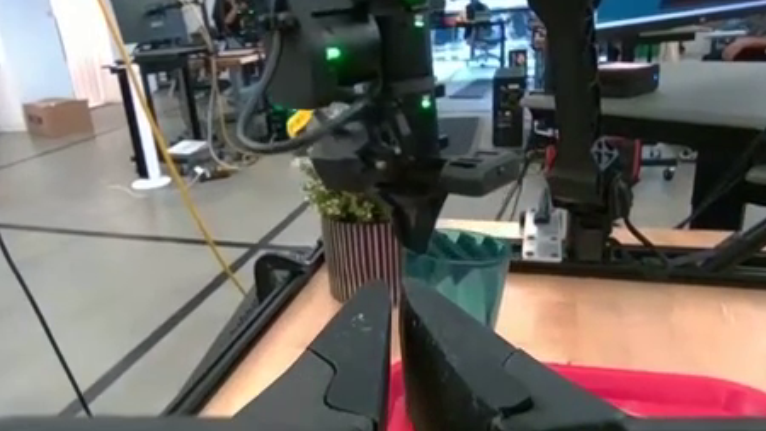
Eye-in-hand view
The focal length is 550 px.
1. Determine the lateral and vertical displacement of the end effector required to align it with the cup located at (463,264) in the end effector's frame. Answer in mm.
right by 84 mm / down by 132 mm
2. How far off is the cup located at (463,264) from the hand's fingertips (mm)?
344 mm
